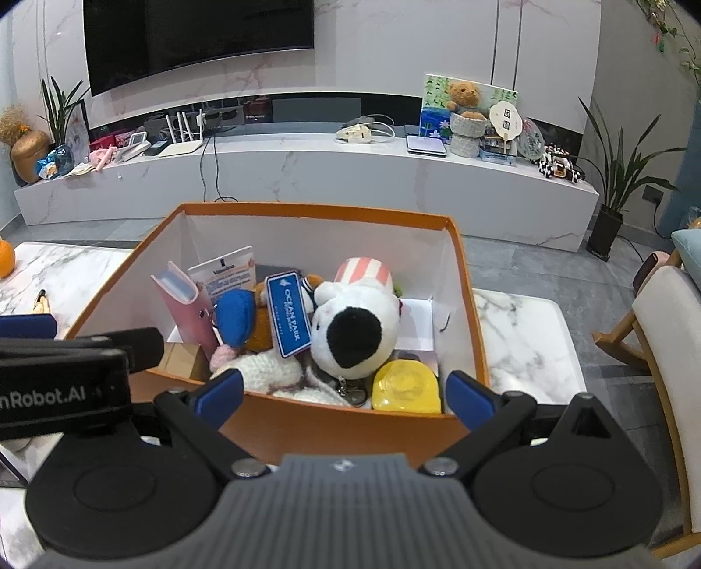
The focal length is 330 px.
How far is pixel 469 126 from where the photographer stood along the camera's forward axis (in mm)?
1031

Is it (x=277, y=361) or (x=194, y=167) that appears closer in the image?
(x=277, y=361)

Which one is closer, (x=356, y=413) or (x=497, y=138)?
(x=356, y=413)

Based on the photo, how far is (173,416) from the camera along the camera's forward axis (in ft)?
0.237

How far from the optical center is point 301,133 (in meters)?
1.269

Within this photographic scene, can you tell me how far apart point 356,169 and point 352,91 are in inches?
14.58

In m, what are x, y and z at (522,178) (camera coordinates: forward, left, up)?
(1.045, -0.657, 0.434)

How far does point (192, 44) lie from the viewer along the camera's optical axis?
93.5cm

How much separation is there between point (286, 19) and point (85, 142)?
136.8cm

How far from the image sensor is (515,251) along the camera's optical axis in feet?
3.892

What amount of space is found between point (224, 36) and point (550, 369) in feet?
4.719

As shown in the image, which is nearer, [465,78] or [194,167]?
[465,78]

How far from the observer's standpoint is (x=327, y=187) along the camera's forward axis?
1.197 m

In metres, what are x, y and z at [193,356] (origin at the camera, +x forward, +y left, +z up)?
(0.243, 0.124, -0.051)

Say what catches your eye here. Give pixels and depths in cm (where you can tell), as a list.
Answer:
- black nose (351, 333): 22.1 cm
- chair (662, 333)
- blue tag (288, 313): 23.7 cm

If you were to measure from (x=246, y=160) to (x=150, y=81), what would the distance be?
76.6 cm

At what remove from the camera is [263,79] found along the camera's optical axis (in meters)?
1.138

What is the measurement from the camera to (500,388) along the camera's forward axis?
289mm
